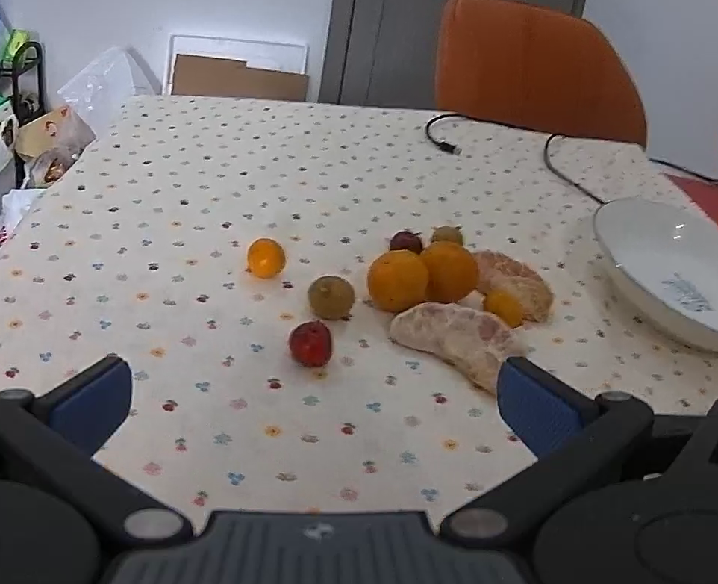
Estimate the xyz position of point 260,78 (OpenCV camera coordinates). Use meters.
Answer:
(-0.318, -0.689, 1.695)

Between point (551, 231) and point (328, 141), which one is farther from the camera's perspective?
point (328, 141)

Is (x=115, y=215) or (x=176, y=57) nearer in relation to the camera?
(x=115, y=215)

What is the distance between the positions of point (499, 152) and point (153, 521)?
0.62 meters

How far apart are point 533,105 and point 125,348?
0.79 meters

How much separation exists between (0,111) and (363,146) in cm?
141.3

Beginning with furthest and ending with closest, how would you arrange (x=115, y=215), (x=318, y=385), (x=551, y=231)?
1. (x=551, y=231)
2. (x=115, y=215)
3. (x=318, y=385)

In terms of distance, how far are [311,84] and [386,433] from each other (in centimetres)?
172.2

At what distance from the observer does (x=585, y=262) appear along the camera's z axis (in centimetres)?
44.9

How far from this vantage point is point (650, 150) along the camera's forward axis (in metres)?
1.41

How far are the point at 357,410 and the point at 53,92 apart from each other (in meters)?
1.93

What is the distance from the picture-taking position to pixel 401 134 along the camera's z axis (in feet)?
2.02

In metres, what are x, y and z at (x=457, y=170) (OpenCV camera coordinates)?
(0.101, -0.122, 0.551)

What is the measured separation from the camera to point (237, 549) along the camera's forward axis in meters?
0.06

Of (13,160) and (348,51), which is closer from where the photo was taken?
(13,160)

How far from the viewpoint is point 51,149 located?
5.310 feet

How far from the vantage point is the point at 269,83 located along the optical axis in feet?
5.60

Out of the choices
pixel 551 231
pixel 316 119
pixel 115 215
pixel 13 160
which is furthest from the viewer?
pixel 13 160

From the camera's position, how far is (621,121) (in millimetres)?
882

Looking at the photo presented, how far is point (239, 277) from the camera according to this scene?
14.08 inches

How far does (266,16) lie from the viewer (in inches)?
64.68

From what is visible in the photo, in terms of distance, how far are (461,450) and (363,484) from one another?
0.06 m

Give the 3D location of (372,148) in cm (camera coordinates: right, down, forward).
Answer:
(1.4, -14.9, 56.6)
